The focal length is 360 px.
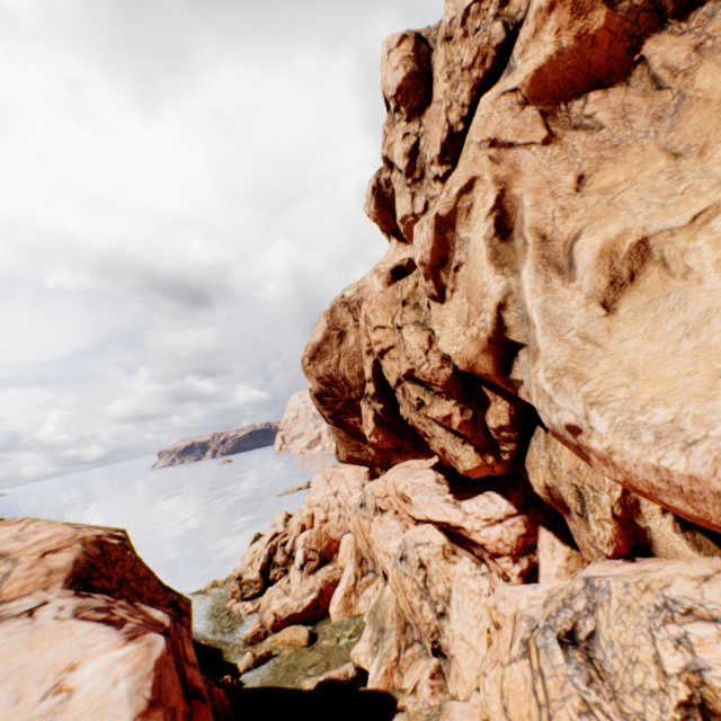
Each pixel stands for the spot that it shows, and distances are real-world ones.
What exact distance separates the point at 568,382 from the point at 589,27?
1159 cm

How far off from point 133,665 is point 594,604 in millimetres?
10897

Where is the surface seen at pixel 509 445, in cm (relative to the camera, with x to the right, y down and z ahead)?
(488, 278, 1180)

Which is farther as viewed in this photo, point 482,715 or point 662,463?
point 482,715

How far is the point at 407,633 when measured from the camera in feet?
69.3

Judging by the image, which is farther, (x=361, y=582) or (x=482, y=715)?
(x=361, y=582)

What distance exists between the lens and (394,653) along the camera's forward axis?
20.5 meters

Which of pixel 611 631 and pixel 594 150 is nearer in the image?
pixel 611 631

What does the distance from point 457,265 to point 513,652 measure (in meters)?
10.3

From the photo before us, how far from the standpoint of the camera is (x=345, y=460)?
34.1m

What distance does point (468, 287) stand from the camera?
1023cm

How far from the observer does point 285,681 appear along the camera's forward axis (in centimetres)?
2258

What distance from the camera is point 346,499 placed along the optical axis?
39250 mm

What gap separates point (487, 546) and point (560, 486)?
6.51 metres

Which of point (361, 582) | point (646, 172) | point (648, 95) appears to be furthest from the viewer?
point (361, 582)

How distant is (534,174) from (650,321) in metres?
5.87

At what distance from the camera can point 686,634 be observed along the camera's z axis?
20.1 ft

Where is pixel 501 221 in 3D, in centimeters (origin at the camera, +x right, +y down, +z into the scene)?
(372, -366, 949)

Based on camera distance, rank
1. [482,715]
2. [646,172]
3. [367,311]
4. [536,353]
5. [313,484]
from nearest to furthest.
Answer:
[536,353], [646,172], [482,715], [367,311], [313,484]

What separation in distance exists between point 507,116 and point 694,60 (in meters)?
4.81

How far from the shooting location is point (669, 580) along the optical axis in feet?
22.9

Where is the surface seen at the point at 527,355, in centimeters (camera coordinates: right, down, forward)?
(400, -12, 861)

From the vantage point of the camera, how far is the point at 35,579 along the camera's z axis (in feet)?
39.3
